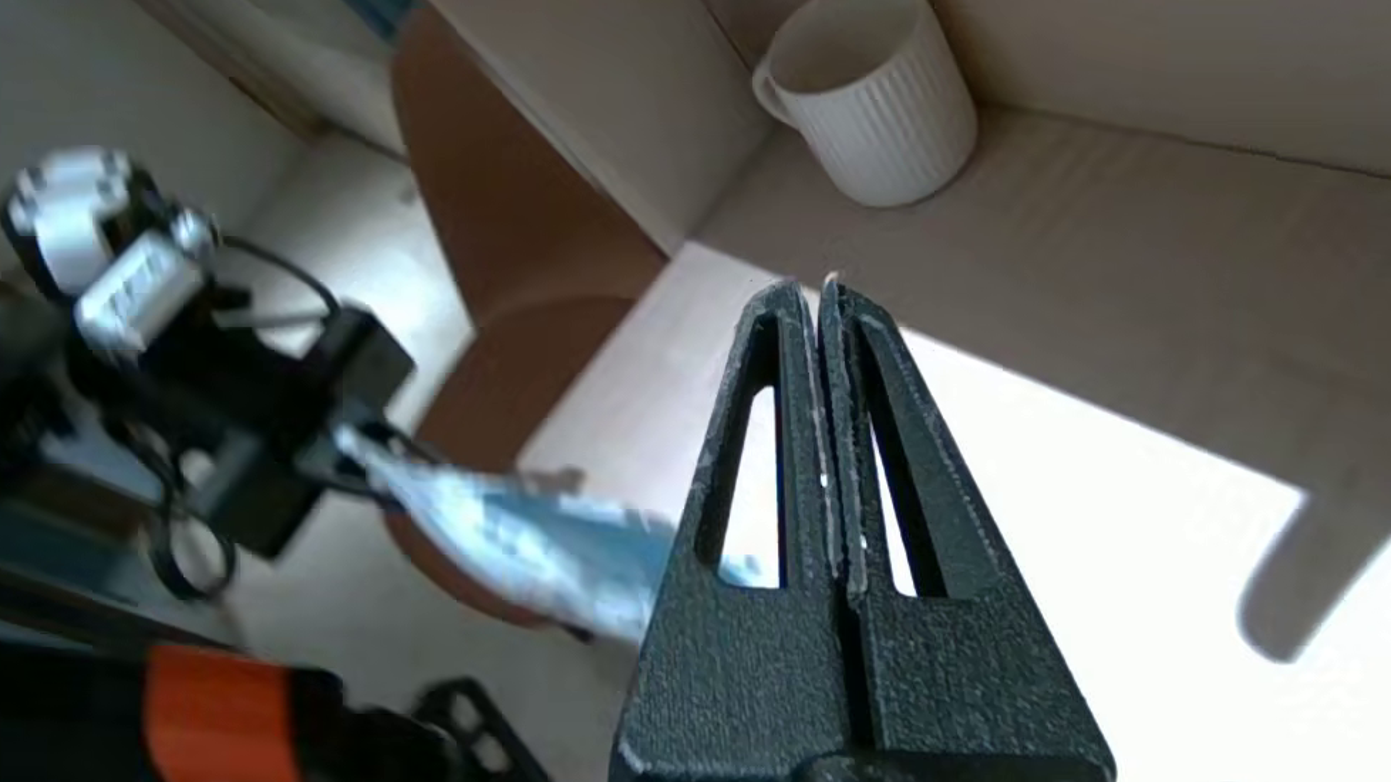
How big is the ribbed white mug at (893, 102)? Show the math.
Actual size ≈ 13.2 cm
Endpoints: (802, 4), (959, 173)
Apparent size = √((959 − 802)² + (173 − 4)²) = 231 px
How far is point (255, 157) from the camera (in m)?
2.52
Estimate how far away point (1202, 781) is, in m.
0.32
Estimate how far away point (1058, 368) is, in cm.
43.8
